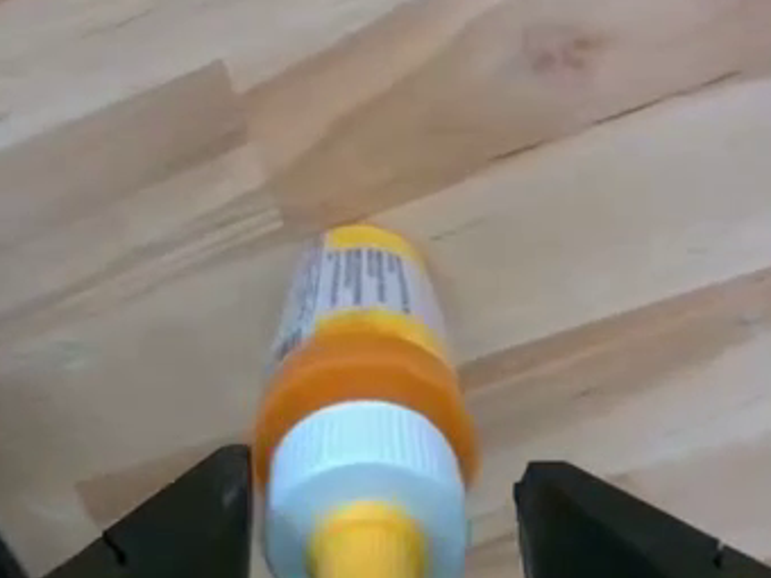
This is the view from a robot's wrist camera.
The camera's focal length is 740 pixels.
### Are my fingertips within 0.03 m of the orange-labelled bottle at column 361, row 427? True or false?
True

